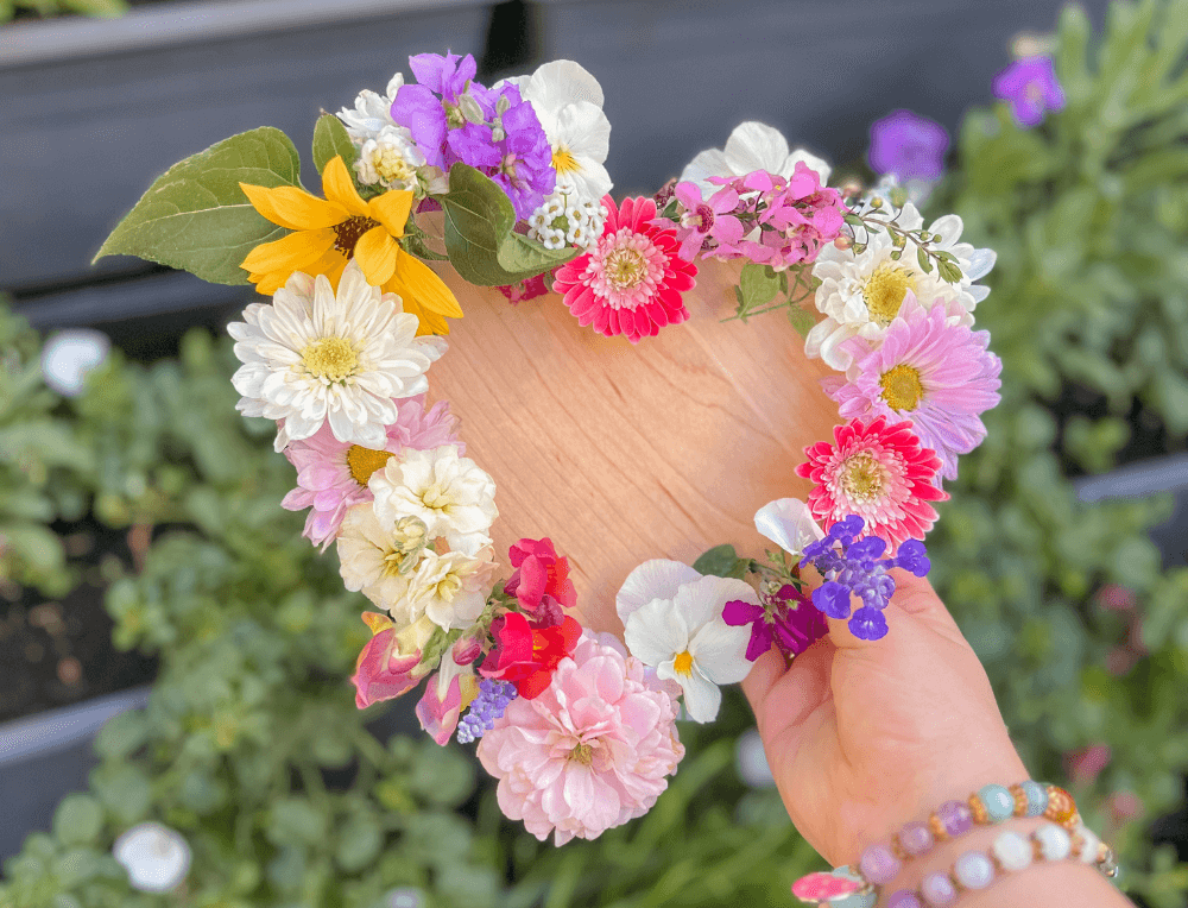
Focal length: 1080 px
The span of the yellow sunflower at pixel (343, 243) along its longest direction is 0.062 m.
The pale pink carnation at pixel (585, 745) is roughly 0.052 m across.
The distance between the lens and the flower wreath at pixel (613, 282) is 0.301 m.
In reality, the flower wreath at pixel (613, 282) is 0.227 m wide.
